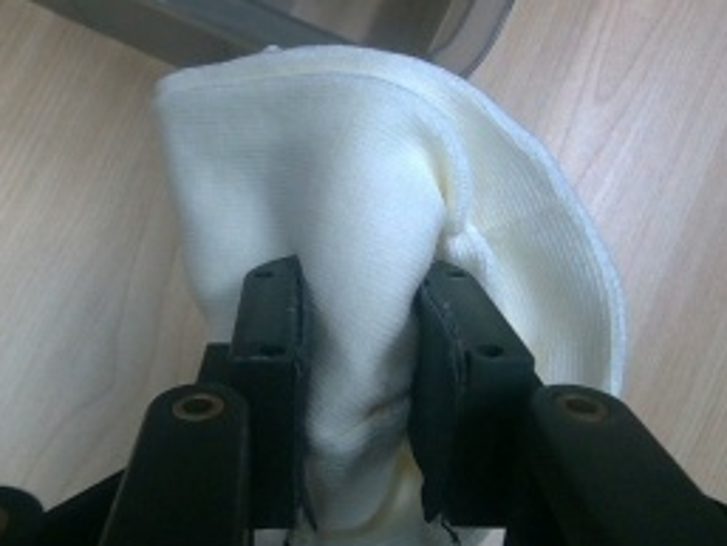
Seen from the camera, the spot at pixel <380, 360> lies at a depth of 0.10 m.
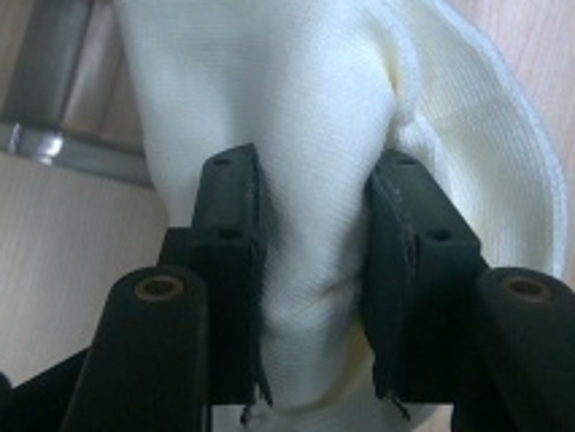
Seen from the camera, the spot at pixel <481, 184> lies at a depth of 0.11 m.
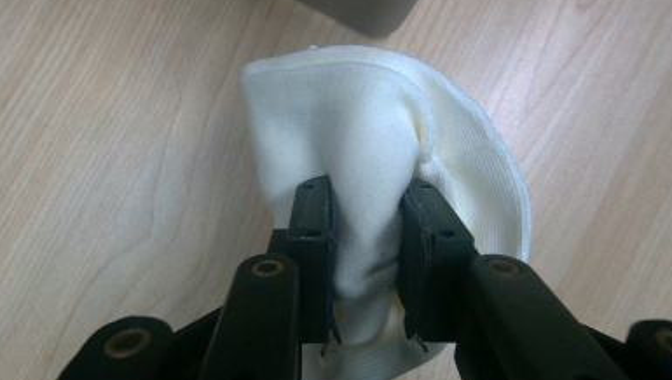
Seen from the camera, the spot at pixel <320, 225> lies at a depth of 0.08 m.
